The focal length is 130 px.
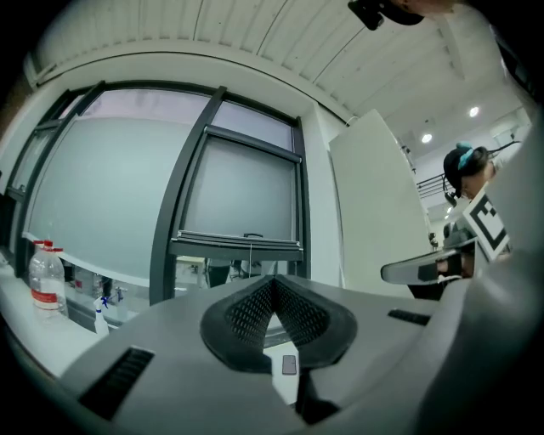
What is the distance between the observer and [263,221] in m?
0.922

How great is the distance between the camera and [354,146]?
2.211ft

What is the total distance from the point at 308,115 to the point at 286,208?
1147mm

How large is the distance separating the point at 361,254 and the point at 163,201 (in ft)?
3.433

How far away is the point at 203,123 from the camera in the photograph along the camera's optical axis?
754 millimetres

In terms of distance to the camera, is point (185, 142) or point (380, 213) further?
point (185, 142)

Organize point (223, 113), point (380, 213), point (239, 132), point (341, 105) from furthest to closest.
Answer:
point (341, 105) → point (223, 113) → point (239, 132) → point (380, 213)

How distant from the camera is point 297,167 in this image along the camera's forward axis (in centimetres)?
110.8

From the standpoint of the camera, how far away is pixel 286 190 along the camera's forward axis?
42.65 inches

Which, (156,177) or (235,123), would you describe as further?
(235,123)

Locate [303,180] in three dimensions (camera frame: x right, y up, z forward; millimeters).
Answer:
(268, 303, 1055)

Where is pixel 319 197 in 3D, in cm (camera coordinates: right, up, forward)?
(34.5, 13.7, 91.2)

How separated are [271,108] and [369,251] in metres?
1.683

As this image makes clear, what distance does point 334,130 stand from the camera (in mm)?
1147

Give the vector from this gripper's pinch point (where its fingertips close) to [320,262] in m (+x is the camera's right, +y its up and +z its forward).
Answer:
(0.304, -0.251, 0.678)

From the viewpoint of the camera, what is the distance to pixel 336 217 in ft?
2.421

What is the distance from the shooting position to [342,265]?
63.5 centimetres

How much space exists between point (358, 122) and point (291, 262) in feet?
3.743

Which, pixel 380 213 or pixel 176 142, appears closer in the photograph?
pixel 380 213

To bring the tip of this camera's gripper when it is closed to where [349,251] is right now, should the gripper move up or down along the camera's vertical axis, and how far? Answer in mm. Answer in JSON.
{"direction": "down", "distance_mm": 137}

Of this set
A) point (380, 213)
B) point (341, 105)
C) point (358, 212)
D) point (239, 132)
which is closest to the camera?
point (380, 213)

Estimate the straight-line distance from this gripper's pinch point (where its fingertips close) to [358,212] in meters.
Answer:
0.671

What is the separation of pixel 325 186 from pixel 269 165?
0.514 m

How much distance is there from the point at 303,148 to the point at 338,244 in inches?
38.93

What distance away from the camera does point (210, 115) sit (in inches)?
32.31

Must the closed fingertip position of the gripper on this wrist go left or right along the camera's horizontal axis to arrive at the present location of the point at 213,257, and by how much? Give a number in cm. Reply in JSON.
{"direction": "left", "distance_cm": 33.1}

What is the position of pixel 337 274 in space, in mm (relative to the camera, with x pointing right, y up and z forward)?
(368, -332, 639)
